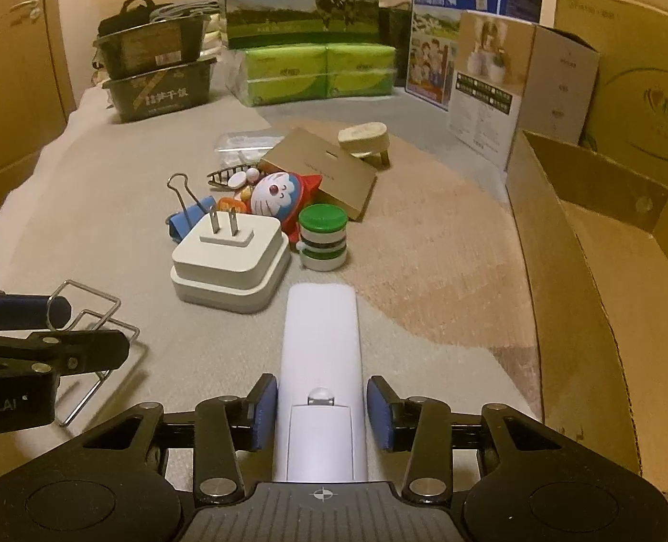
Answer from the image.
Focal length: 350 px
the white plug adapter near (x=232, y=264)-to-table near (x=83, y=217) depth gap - 91 millimeters
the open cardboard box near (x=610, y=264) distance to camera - 246 millimeters
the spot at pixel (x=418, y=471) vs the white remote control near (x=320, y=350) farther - The white remote control near (x=320, y=350)
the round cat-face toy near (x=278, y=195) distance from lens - 224 millimeters
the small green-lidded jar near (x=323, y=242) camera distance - 213 millimeters
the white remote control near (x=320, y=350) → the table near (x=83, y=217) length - 279 millimeters
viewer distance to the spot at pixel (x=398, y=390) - 163 millimeters
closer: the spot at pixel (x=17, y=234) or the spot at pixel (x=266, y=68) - The spot at pixel (x=17, y=234)
